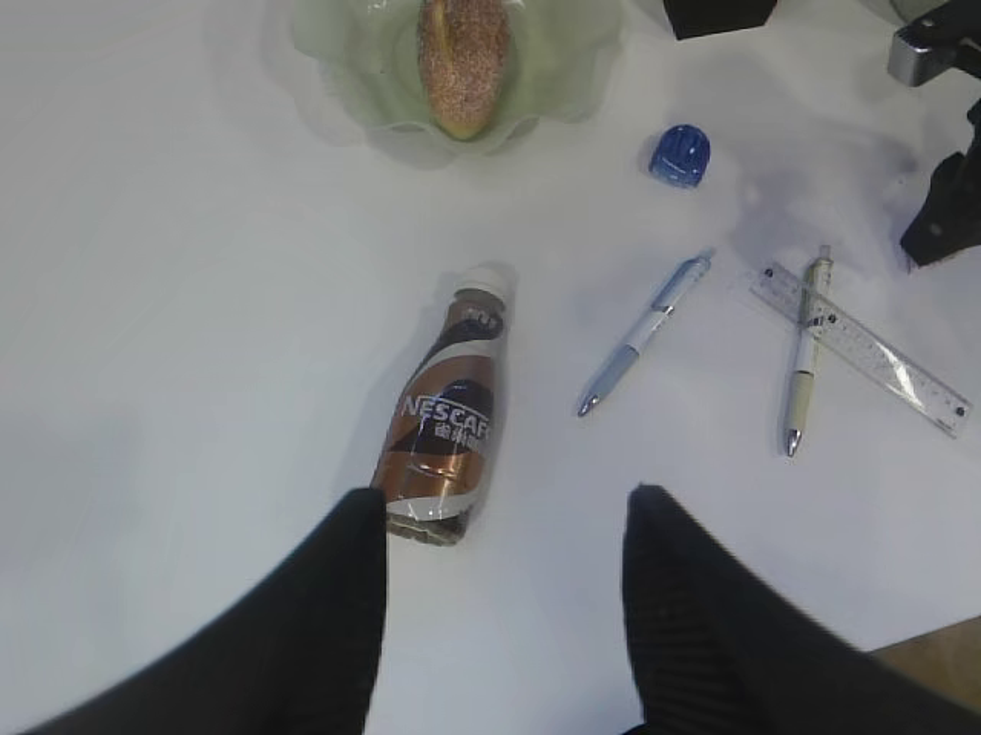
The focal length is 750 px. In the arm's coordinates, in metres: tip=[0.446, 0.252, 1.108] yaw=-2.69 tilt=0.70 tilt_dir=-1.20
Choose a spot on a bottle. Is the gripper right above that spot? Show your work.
Bottle: pixel (437, 452)
Going straight down, the gripper lands at: (457, 583)
Error right in the image ≈ -0.013 m
Error up in the image ≈ 0.064 m
Image right, in the arm's axes = (cos(yaw), sin(yaw)) = (cos(-2.69), sin(-2.69)) = (-0.900, -0.436)
Image up, in the arm's axes = (-sin(yaw), cos(yaw)) = (0.436, -0.900)
Move = error right · image right + error up · image up = -0.013 · (-0.900, -0.436) + 0.064 · (0.436, -0.900) = (0.040, -0.052) m
Target = tip + move = (0.446, 0.252) + (0.040, -0.052) = (0.486, 0.200) m
Distance to move = √(0.040² + (-0.052)²) = 0.066 m
Lined up (within 0.02 m)? 0.066 ≥ 0.02, so no
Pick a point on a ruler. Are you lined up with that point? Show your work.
Ruler: pixel (836, 329)
Going straight down, the gripper lands at: (457, 583)
Error right in the image ≈ 0.241 m
Error up in the image ≈ 0.159 m
Image right, in the arm's axes = (cos(yaw), sin(yaw)) = (cos(-2.69), sin(-2.69)) = (-0.900, -0.436)
Image up, in the arm's axes = (-sin(yaw), cos(yaw)) = (0.436, -0.900)
Move = error right · image right + error up · image up = 0.241 · (-0.900, -0.436) + 0.159 · (0.436, -0.900) = (-0.148, -0.248) m
Target = tip + move = (0.446, 0.252) + (-0.148, -0.248) = (0.298, 0.004) m
Distance to move = √((-0.148)² + (-0.248)²) = 0.289 m
Lined up (within 0.02 m)? 0.289 ≥ 0.02, so no
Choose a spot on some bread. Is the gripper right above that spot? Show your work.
Bread: pixel (465, 34)
Going straight down, the gripper lands at: (457, 583)
Error right in the image ≈ -0.004 m
Error up in the image ≈ 0.332 m
Image right, in the arm's axes = (cos(yaw), sin(yaw)) = (cos(-2.69), sin(-2.69)) = (-0.900, -0.436)
Image up, in the arm's axes = (-sin(yaw), cos(yaw)) = (0.436, -0.900)
Move = error right · image right + error up · image up = -0.004 · (-0.900, -0.436) + 0.332 · (0.436, -0.900) = (0.148, -0.297) m
Target = tip + move = (0.446, 0.252) + (0.148, -0.297) = (0.594, -0.045) m
Distance to move = √(0.148² + (-0.297)²) = 0.332 m
Lined up (within 0.02 m)? 0.332 ≥ 0.02, so no
